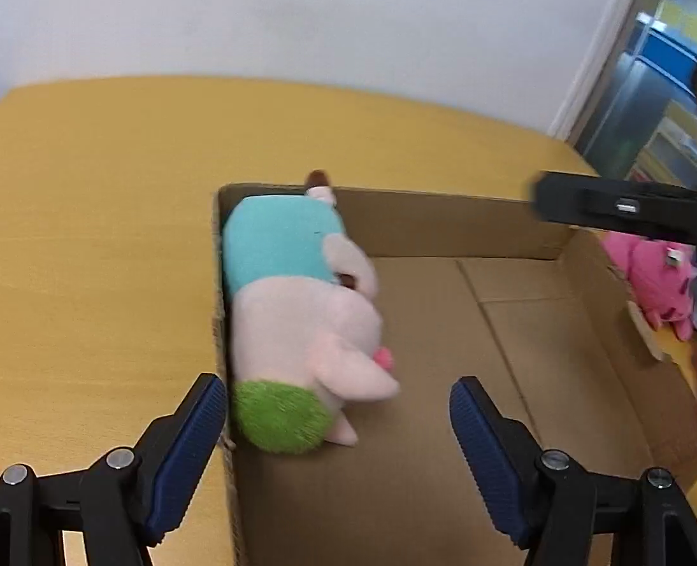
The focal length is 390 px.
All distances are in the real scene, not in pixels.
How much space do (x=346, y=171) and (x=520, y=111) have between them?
0.667 metres

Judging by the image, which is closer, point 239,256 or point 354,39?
point 239,256

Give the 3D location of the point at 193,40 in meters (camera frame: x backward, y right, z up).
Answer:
(-0.602, -0.294, 0.463)

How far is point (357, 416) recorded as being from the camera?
276 mm

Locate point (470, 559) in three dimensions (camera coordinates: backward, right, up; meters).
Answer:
(-0.217, 0.088, -0.196)

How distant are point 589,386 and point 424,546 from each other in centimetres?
25.8

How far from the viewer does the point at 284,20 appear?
24.28 inches

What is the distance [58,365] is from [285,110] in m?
0.489

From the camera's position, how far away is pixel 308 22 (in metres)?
0.630

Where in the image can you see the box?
[525, 228]

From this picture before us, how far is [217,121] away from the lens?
502 millimetres

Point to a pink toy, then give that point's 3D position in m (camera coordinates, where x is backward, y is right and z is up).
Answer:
(653, 279), at (-0.462, 0.462, 0.003)

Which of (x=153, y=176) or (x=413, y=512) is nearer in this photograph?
(x=413, y=512)

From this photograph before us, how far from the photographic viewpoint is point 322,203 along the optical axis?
11.15 inches

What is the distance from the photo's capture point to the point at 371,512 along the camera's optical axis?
0.754 feet

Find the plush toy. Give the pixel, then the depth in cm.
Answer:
(303, 316), 22.5 cm

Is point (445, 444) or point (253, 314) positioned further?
point (445, 444)

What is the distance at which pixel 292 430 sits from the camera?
223mm

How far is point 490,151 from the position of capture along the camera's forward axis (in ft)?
2.218

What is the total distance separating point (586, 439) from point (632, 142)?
90.2cm
